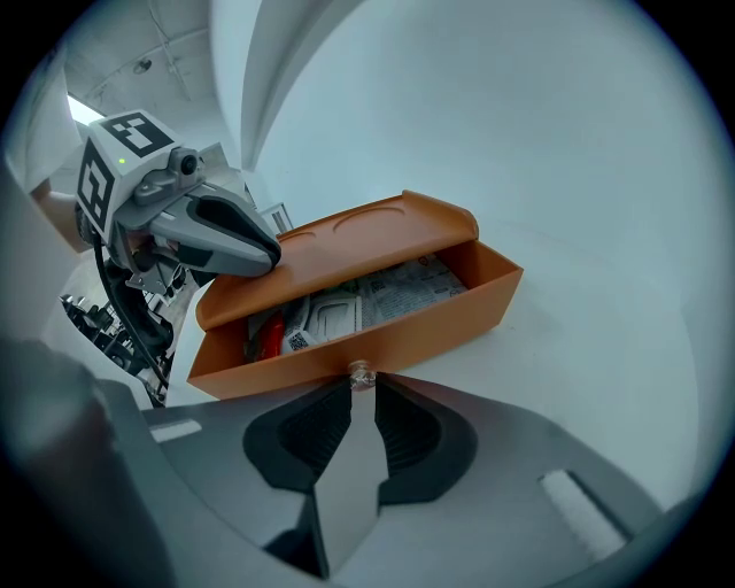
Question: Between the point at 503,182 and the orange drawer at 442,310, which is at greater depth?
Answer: point at 503,182

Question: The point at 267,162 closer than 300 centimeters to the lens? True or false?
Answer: true

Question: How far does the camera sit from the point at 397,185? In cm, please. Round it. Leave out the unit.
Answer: 44

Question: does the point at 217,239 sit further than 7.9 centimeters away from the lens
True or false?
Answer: true

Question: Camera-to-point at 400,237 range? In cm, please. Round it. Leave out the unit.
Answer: 14

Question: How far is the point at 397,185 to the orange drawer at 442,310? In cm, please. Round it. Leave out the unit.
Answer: 45

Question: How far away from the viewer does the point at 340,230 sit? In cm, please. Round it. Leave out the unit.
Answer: 18

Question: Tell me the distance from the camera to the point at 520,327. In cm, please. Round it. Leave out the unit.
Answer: 13

